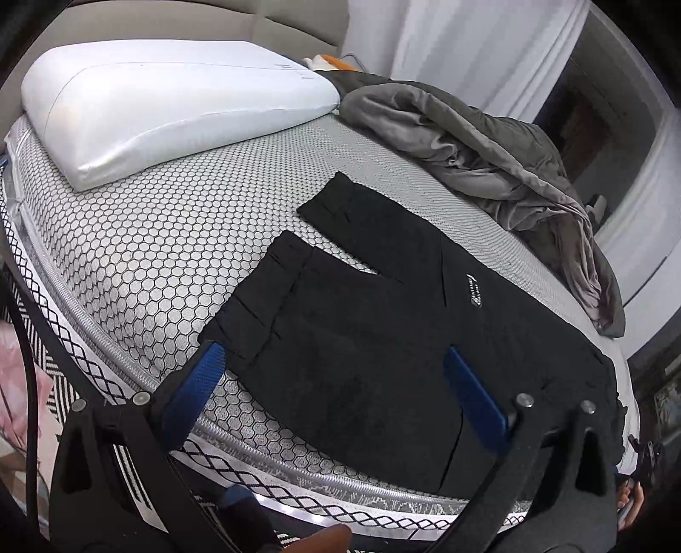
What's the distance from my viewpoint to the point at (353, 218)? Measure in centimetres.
37 centimetres
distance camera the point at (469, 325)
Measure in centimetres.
32 centimetres
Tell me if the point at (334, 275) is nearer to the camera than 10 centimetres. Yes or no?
no
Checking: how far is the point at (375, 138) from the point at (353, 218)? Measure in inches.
21 inches
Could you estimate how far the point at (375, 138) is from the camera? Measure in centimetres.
77 centimetres
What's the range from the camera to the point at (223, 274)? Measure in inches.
9 inches
